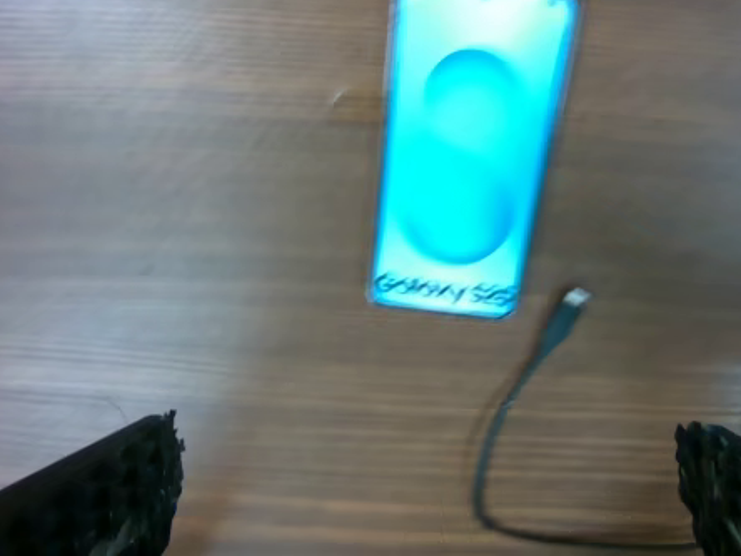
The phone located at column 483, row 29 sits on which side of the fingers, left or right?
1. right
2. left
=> 1. right
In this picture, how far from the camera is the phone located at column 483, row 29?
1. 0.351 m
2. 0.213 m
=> 2. 0.213 m
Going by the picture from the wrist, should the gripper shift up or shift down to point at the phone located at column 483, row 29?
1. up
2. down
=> 1. up
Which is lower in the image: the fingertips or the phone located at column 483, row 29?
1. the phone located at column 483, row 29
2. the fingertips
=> 2. the fingertips
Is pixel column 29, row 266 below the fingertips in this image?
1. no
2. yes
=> 1. no
